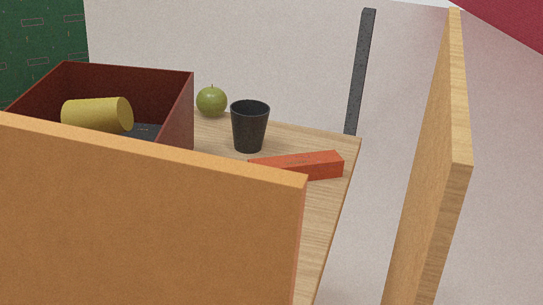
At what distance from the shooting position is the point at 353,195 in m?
2.162

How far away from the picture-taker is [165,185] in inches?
16.17

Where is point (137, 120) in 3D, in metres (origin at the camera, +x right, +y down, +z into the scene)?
(-0.277, -0.066, 1.118)

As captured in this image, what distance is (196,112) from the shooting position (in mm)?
1295

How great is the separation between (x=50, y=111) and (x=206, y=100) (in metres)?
0.345

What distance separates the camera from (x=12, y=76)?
3.388 feet

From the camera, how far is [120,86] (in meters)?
1.083

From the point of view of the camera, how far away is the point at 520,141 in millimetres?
2693

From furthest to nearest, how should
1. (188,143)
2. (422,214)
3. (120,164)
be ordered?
(188,143) → (422,214) → (120,164)

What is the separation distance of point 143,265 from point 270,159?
604 millimetres

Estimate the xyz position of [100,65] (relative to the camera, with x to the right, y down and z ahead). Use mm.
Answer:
(-335, -172, 1063)

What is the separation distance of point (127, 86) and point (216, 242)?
73.1 centimetres

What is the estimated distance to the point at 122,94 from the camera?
3.579 feet

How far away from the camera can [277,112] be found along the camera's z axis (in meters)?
2.795

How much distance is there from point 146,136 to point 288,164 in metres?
0.272

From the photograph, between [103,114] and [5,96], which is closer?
[103,114]

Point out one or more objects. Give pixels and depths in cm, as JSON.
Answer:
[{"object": "cup", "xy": [99, 114], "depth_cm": 88.9}]

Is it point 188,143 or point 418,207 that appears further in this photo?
point 188,143
